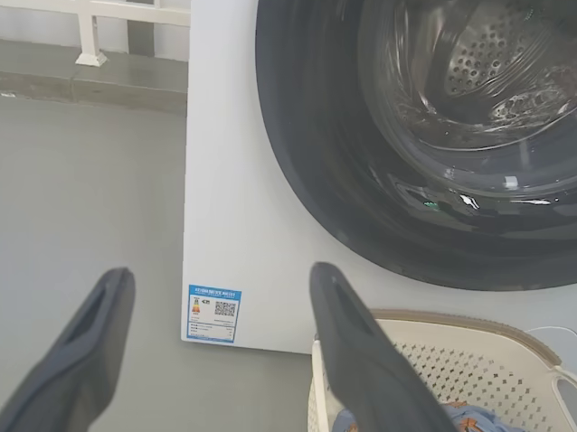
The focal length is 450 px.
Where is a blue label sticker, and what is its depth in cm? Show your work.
Pixel: (212, 302)
Opposite edges: (187, 311), (236, 317)
Apparent size = sqrt((236 - 187)^2 + (317 - 311)^2) = 49 px
Physical size: about 6.2 cm
Distance from the camera = focal length * physical size / apparent size = 450 * 6.2 / 49 = 56.9 cm
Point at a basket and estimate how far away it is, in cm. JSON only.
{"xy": [485, 365], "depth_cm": 54.7}
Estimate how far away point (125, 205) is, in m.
0.832
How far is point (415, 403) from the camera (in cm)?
7.1
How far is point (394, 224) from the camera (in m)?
0.427
